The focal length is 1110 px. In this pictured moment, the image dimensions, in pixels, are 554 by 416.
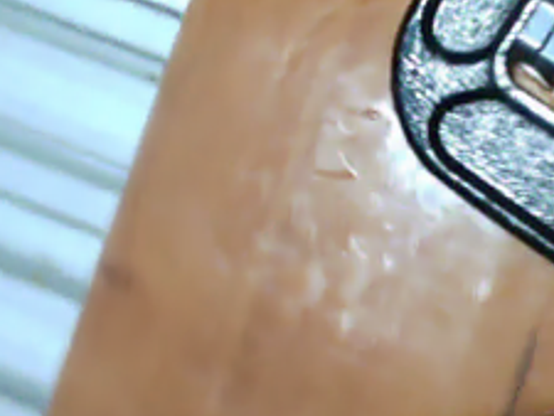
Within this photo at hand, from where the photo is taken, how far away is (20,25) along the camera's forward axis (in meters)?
0.456

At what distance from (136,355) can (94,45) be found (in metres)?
0.123

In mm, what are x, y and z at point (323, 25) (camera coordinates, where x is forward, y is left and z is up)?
(423, -18, 69)

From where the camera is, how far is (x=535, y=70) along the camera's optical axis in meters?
0.392

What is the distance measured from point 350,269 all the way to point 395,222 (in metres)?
0.024

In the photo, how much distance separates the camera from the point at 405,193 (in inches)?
16.23

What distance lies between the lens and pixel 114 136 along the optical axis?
444 mm

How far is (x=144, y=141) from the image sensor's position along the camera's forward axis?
43.9cm

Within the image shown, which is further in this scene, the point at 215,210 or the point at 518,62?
the point at 215,210

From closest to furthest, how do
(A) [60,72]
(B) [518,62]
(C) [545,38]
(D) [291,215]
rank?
(C) [545,38] → (B) [518,62] → (D) [291,215] → (A) [60,72]

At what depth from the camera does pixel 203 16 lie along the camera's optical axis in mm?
435

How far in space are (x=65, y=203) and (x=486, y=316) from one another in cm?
17.1

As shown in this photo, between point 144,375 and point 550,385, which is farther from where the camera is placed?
point 144,375

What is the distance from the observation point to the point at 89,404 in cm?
43.8

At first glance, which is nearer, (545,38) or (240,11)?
(545,38)

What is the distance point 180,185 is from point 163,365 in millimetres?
69

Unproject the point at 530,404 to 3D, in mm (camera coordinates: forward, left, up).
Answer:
(397, -92, -71)

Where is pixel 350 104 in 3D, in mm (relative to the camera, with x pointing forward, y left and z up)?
(419, -28, 39)

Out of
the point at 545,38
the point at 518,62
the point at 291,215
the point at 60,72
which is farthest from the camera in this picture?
the point at 60,72

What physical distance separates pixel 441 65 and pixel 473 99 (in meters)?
0.017

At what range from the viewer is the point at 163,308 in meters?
0.433

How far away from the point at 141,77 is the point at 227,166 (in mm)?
51

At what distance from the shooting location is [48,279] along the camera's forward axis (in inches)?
17.65
